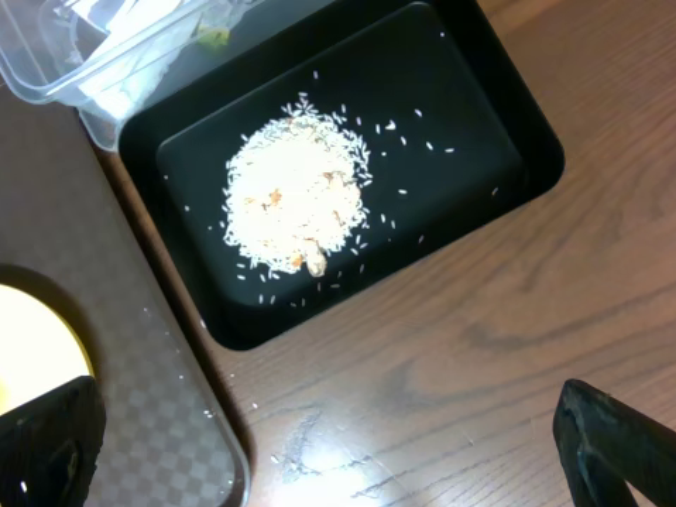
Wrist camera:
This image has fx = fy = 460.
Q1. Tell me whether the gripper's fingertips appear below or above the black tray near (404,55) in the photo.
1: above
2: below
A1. 2

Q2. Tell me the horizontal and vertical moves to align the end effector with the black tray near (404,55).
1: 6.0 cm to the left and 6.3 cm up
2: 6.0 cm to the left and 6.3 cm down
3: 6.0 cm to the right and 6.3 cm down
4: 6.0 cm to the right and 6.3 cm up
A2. 4

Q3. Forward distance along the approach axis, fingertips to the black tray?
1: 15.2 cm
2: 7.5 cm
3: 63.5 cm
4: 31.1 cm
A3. 4

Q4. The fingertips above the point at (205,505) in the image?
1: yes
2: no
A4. 1

